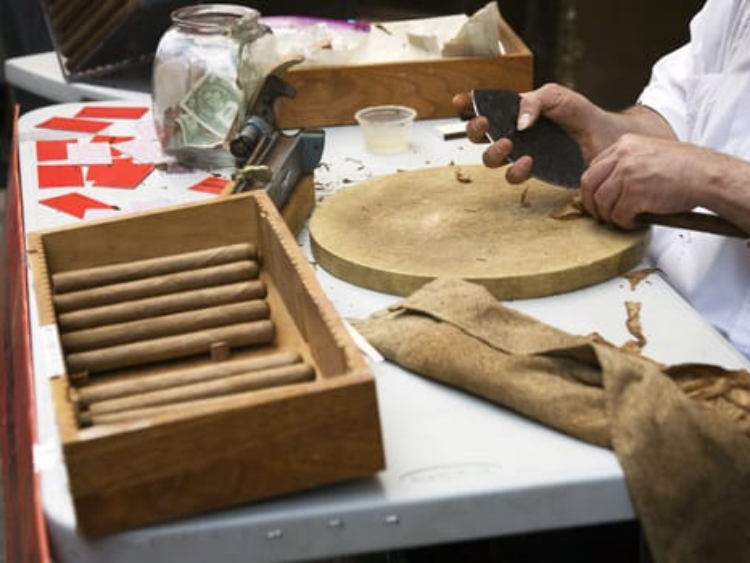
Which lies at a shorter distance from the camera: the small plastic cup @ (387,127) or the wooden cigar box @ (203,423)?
wooden cigar box
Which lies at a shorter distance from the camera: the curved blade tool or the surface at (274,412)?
surface at (274,412)
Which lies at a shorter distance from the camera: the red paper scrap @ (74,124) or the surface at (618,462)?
surface at (618,462)
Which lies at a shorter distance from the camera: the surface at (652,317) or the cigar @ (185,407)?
cigar @ (185,407)
